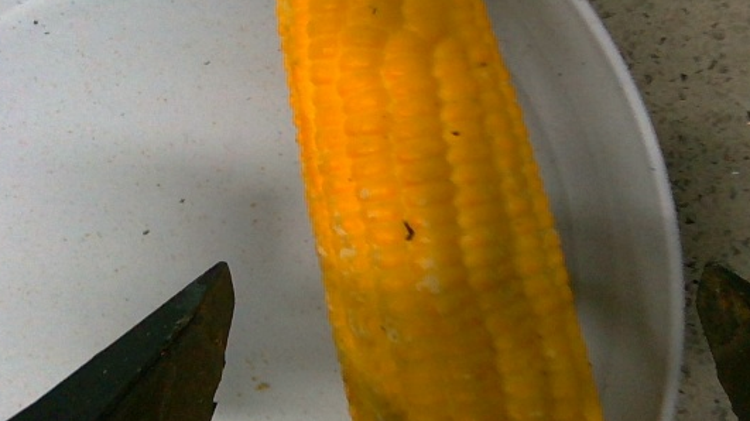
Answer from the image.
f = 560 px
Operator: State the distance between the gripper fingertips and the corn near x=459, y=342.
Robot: 0.012 meters
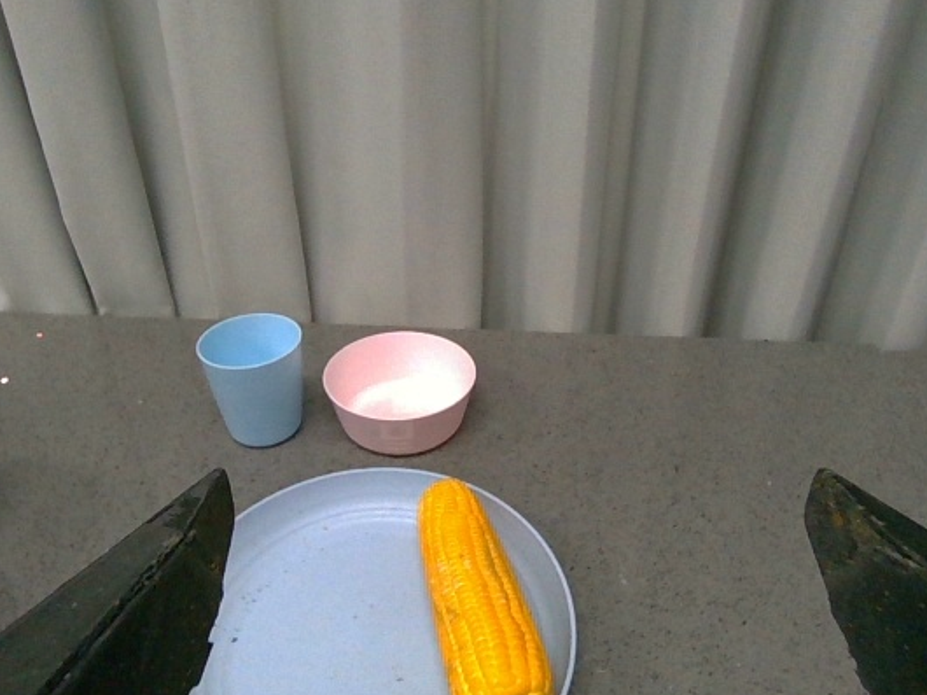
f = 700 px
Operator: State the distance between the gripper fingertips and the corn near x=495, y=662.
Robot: 0.268 meters
